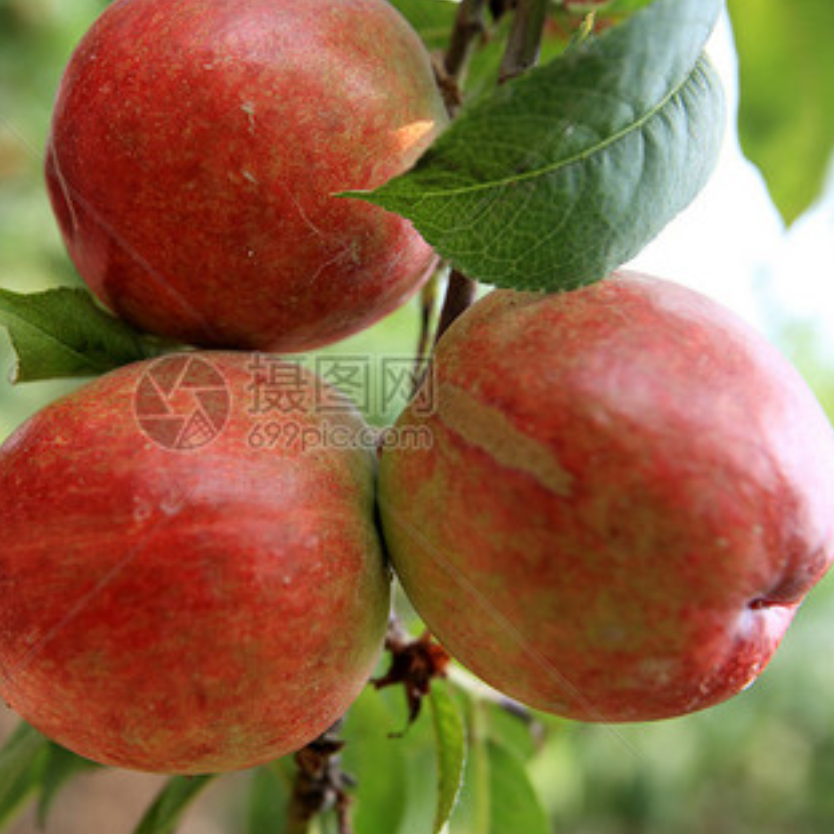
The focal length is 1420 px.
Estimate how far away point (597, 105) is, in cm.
17.8
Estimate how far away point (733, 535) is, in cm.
18.3
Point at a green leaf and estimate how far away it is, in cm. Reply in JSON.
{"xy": [578, 151], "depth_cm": 18.4}
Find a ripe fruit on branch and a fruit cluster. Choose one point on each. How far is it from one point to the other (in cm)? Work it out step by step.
Ripe fruit on branch: at (610, 498), depth ≈ 18.2 cm
Fruit cluster: at (290, 549), depth ≈ 20.1 cm
Difference across the image ≈ 4.2 cm
Depth difference = 20.1 - 18.2 = 1.9 cm
Distance = √(difference across the image² + depth difference²) = √(4.2² + 1.9²) = 4.6 cm
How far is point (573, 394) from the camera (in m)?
0.19
